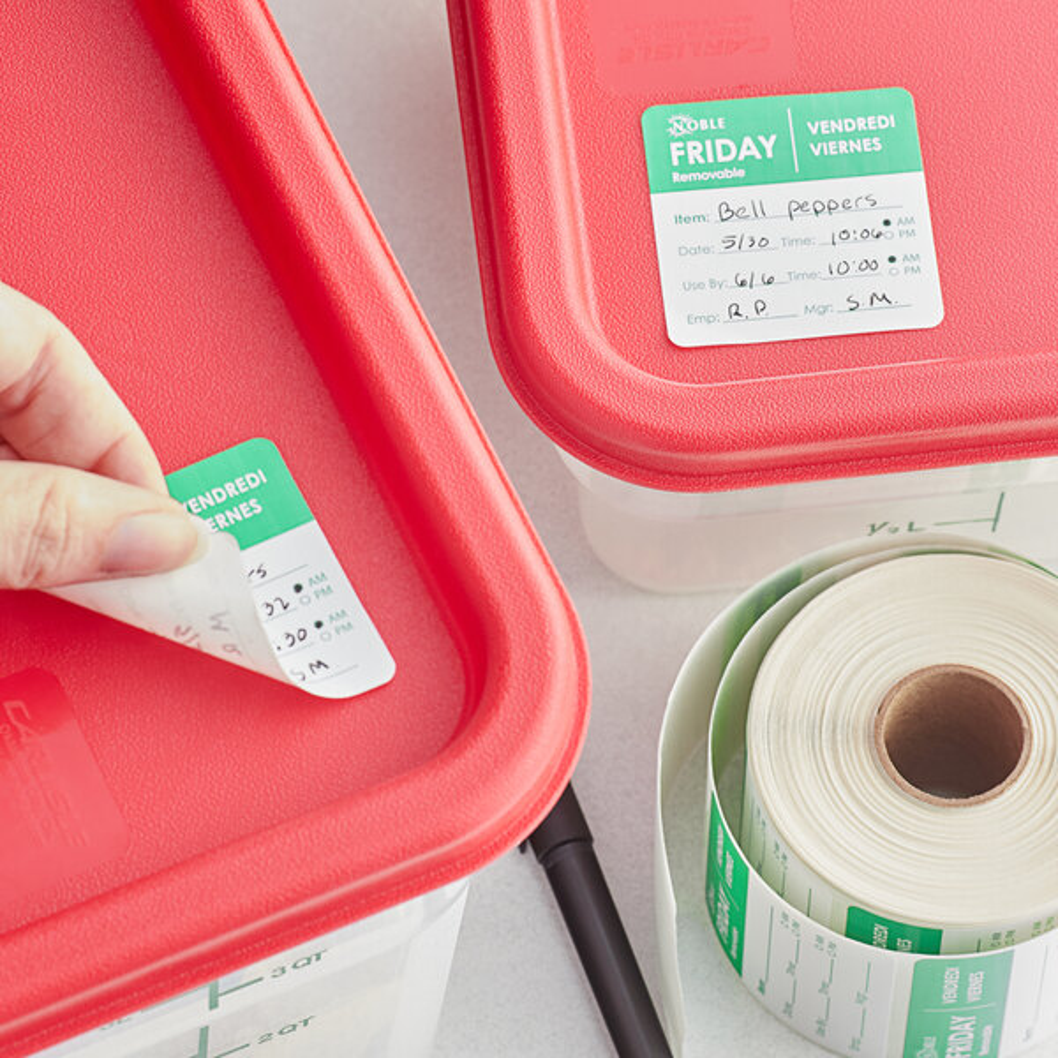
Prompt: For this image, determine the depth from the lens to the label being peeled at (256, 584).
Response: 40.5 cm

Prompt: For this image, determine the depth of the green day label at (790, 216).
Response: 44.4 cm

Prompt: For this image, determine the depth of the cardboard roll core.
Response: 46.2 cm

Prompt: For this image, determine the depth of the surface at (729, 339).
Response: 43.8 cm

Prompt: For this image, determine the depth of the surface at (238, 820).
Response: 39.2 cm

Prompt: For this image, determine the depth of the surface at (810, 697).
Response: 45.0 cm

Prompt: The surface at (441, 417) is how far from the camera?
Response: 41.0 cm

